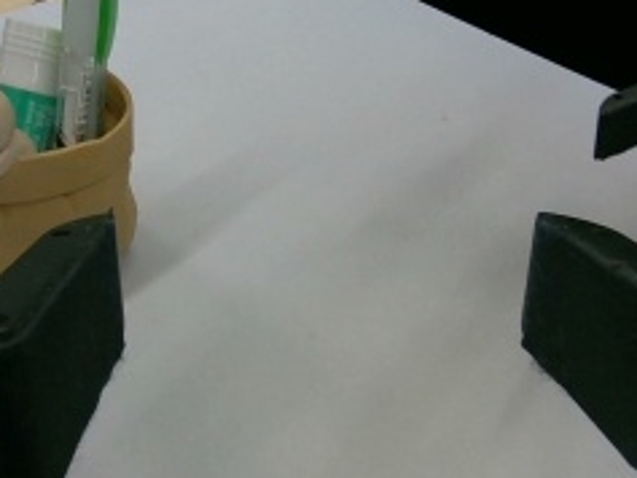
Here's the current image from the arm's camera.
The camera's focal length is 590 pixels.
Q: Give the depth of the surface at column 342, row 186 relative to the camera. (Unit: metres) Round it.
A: approximately 0.33 metres
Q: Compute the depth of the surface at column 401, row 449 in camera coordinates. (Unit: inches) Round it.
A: approximately 9 inches
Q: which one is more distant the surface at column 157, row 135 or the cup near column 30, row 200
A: the surface at column 157, row 135
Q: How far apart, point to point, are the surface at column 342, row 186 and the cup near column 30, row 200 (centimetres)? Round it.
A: approximately 18 centimetres
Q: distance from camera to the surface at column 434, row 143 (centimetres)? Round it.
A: approximately 38 centimetres
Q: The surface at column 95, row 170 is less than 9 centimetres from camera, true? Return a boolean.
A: false
